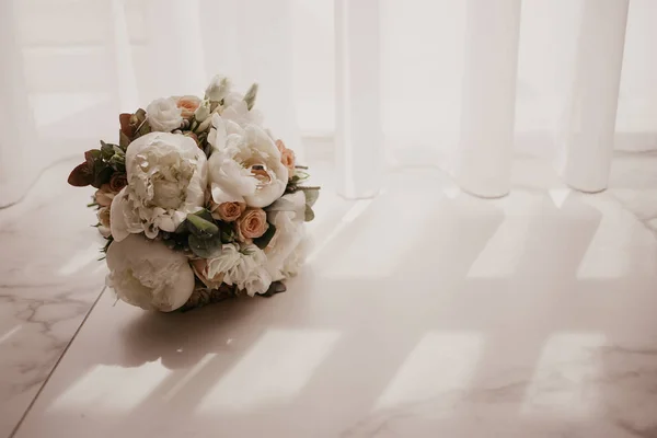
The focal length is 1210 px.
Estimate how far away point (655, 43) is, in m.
1.704
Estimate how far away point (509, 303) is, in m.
1.404
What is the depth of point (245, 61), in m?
1.686
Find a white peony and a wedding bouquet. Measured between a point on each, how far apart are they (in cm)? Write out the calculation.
White peony: at (159, 185), depth: about 129.7 cm
Wedding bouquet: at (197, 203), depth: about 132.2 cm
Offset in the image plane: about 4.3 cm
Depth offset = 132.2 - 129.7 = 2.5 cm
Straight-line distance = sqrt(offset in the image plane^2 + depth offset^2) = sqrt(4.3^2 + 2.5^2) = 5.0 cm
